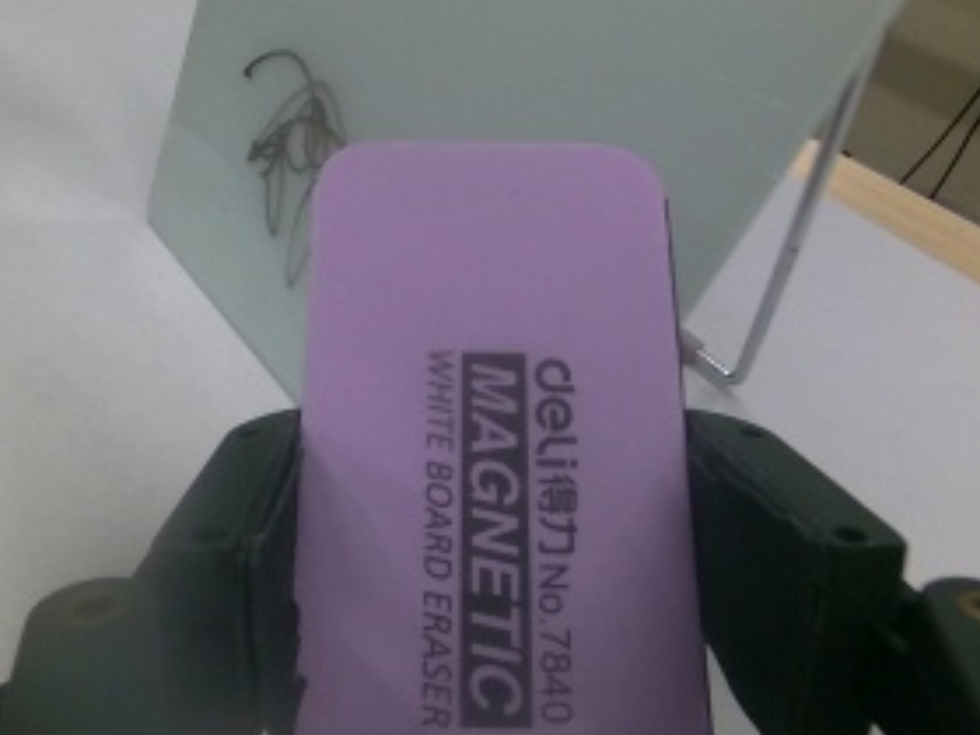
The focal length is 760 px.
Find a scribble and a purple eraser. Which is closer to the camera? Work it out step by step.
Scribble: pixel (302, 134), depth ≈ 23.4 cm
Purple eraser: pixel (502, 666), depth ≈ 7.6 cm
Compare the depths: 7.6 < 23.4
Closer to the camera: purple eraser
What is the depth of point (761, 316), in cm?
24.0
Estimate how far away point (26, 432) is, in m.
0.23
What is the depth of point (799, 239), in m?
0.21
